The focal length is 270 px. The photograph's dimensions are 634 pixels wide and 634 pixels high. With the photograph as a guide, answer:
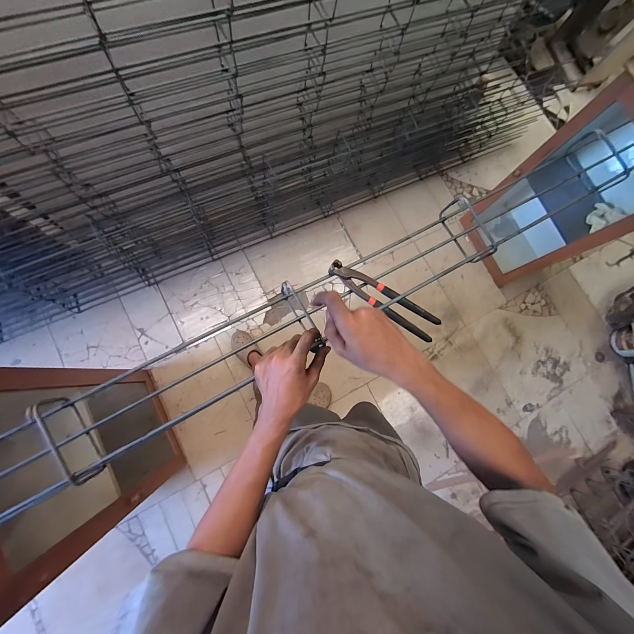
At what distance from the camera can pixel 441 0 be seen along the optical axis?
3.398 feet

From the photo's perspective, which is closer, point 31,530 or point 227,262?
point 31,530

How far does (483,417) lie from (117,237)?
1.49 meters

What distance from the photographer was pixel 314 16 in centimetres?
85.0

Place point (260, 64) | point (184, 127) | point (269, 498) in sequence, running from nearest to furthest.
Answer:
point (269, 498) → point (260, 64) → point (184, 127)

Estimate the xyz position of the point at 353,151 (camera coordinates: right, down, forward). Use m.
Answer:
(0.199, -0.893, 1.464)

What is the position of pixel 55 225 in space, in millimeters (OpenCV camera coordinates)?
(-1171, -409, 1218)

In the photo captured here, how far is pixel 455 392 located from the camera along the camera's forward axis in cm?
33.5

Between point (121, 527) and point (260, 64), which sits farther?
point (121, 527)

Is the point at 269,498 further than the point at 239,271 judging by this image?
No

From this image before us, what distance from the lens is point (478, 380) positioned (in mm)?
1624

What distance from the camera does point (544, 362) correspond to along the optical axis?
5.482 ft

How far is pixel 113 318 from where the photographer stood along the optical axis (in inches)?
56.78

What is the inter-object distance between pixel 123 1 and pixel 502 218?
1.99 metres

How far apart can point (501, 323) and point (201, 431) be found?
1858mm

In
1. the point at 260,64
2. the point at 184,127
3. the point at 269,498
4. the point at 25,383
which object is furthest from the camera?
the point at 184,127

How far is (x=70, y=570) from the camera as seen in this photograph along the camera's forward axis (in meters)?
1.24

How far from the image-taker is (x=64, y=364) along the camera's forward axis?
1389mm

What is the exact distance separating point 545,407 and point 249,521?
201.8 centimetres

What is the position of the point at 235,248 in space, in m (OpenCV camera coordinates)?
(-0.464, -0.394, 1.554)

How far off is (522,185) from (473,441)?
167.8cm

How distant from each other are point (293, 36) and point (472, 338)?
5.369 feet

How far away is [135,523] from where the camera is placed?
129.0cm
